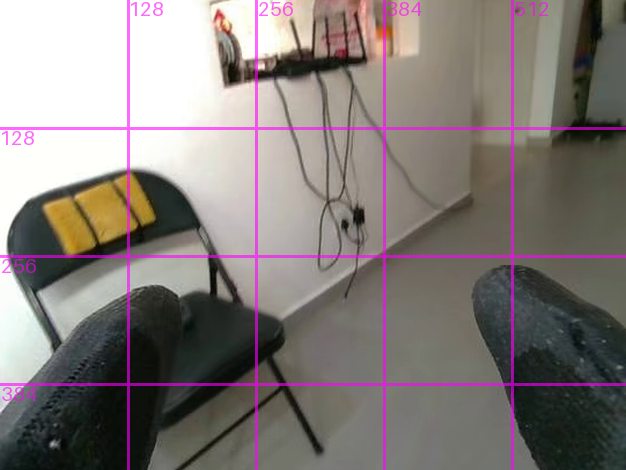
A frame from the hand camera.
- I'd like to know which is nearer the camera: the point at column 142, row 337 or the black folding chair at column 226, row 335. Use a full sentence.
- Between the black folding chair at column 226, row 335 and the point at column 142, row 337, the nearer to the camera turns out to be the point at column 142, row 337.
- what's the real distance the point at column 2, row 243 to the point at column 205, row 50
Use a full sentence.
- The Euclidean distance from the point at column 2, row 243 to the point at column 205, row 50 measures 63 cm.
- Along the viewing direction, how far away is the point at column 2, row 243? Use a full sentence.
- The scene depth at the point at column 2, row 243 is 89 cm.
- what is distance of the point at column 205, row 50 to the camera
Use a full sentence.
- The scene depth at the point at column 205, row 50 is 113 cm.
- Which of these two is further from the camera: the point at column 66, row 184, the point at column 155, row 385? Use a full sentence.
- Comparing how far the point at column 66, row 184 and the point at column 155, row 385 are from the camera, the farther is the point at column 66, row 184.
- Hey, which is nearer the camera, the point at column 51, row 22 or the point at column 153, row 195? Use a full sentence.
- Out of the point at column 51, row 22 and the point at column 153, row 195, closest to the camera is the point at column 51, row 22.
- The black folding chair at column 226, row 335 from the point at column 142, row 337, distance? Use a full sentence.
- The black folding chair at column 226, row 335 and the point at column 142, row 337 are 88 cm apart.
